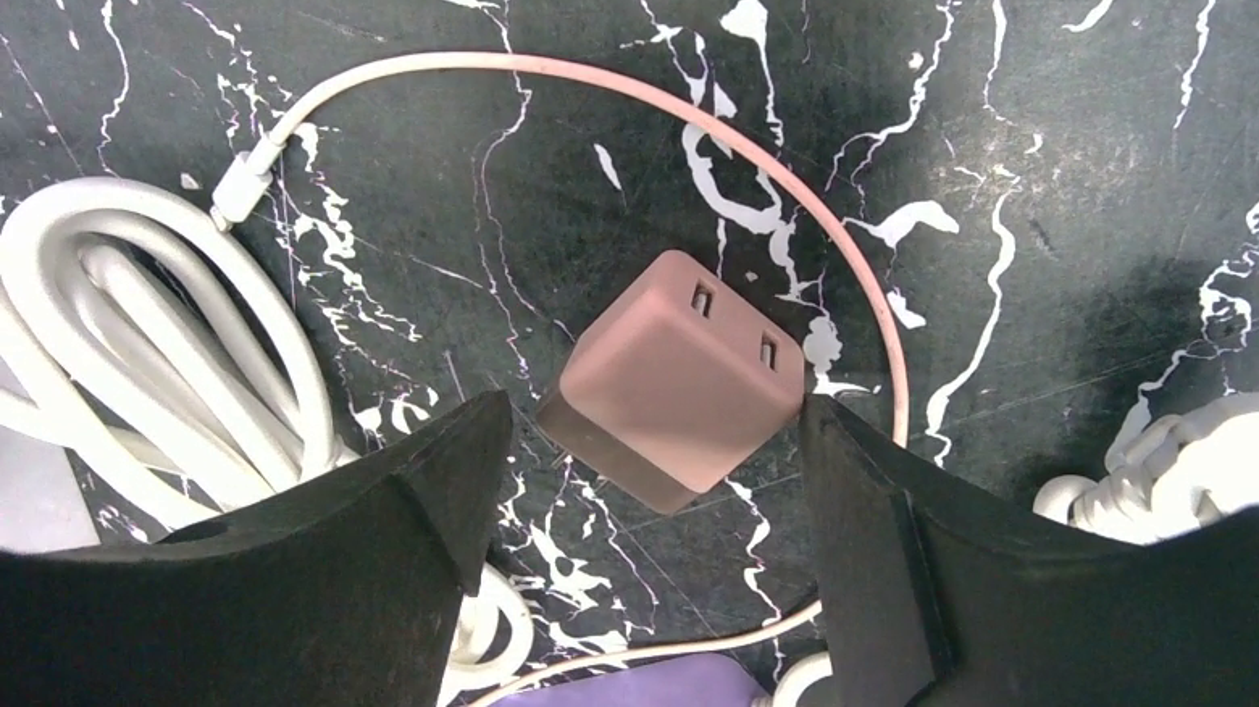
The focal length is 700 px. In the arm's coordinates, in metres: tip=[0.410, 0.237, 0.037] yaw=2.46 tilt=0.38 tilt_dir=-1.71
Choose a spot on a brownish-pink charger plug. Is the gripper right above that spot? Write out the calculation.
Brownish-pink charger plug: pixel (677, 391)
Spot straight below the gripper: (648, 409)
Gap right in the picture ≈ 0.008 m
Gap up in the picture ≈ 0.012 m
Picture right, in the arm's axes = (cos(yaw), sin(yaw)) = (cos(2.46), sin(2.46)) = (-0.777, 0.630)
Picture up, in the arm's axes = (-sin(yaw), cos(yaw)) = (-0.630, -0.777)
Move = gap right × picture right + gap up × picture up = 0.008 × (-0.777, 0.630) + 0.012 × (-0.630, -0.777) = (-0.014, -0.004) m
Goal = tip + move = (0.410, 0.237) + (-0.014, -0.004) = (0.396, 0.233) m
Distance to move = √((-0.014)² + (-0.004)²) = 0.015 m
Lined up (within 0.02 m)? 0.015 < 0.02, so yes
